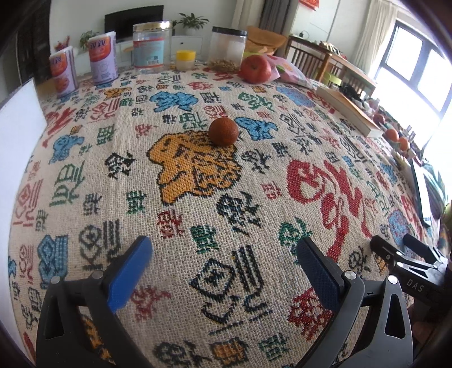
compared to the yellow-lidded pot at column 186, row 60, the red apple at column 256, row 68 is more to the right in this shot.
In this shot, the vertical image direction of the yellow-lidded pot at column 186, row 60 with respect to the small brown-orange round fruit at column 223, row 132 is up.
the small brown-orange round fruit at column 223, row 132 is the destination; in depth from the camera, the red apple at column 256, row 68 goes closer
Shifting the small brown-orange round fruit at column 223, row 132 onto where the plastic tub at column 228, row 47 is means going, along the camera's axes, 0.4 in to the right, 10.5 in up and 5.4 in forward.
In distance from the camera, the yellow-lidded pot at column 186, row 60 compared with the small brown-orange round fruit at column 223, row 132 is farther.
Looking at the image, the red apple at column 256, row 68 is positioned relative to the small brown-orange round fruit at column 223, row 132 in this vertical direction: up.
